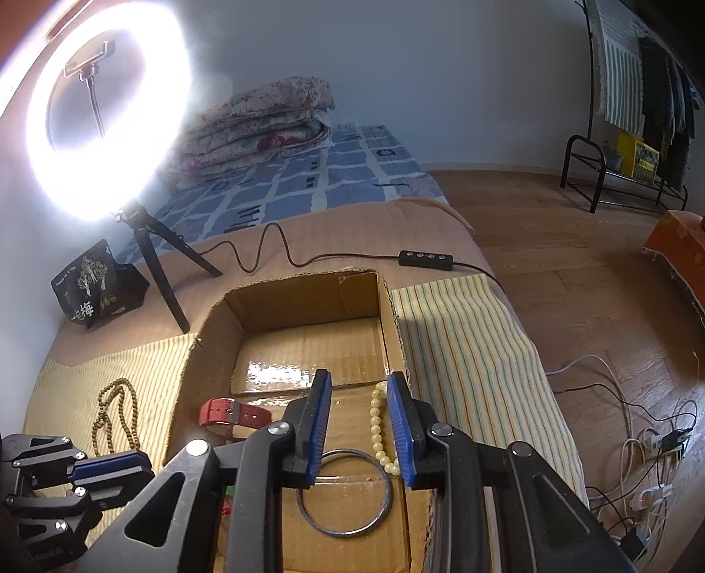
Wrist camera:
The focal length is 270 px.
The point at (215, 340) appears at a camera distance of 241 millimetres.
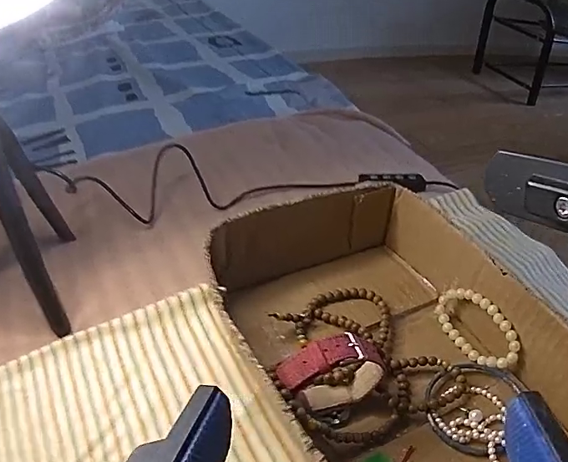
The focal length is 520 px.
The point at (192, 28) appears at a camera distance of 1104 millimetres.
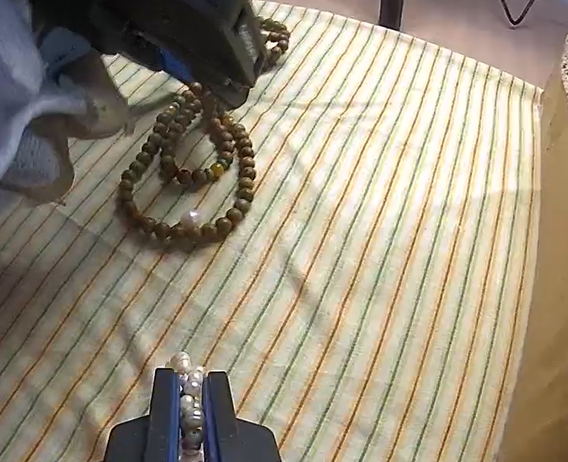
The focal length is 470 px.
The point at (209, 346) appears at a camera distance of 168 millimetres.
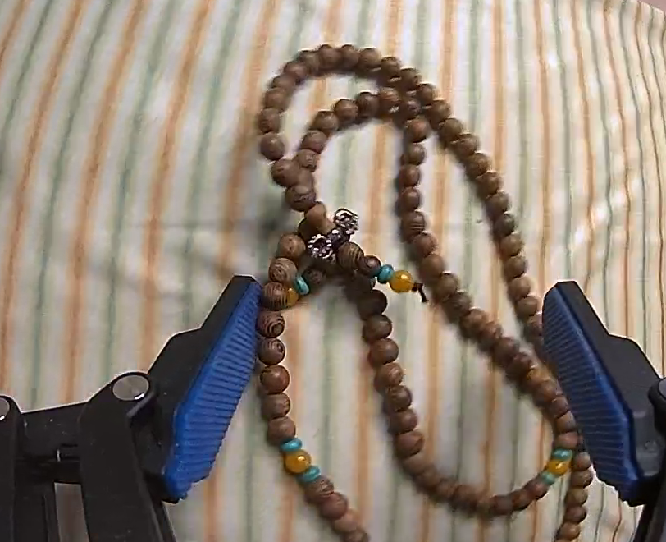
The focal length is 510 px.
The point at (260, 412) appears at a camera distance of 123 millimetres.
